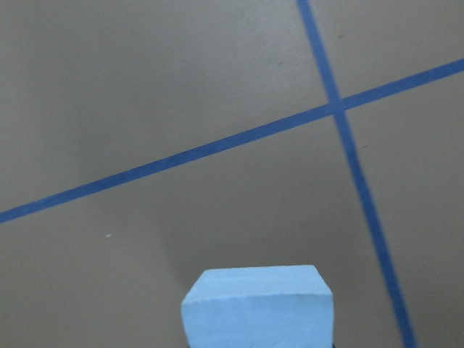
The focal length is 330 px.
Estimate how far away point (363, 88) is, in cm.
28.1
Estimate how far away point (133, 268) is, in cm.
28.3
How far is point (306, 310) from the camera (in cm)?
12.6
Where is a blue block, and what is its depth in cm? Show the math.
Pixel: (276, 306)
Edges: (182, 306), (333, 306)
Size in pixels = 333 - 182 = 151 px
Real size ~ 5.7 cm
Distance from the camera = focal length * real size / size in pixels = 330 * 5.7 / 151 = 12.5 cm
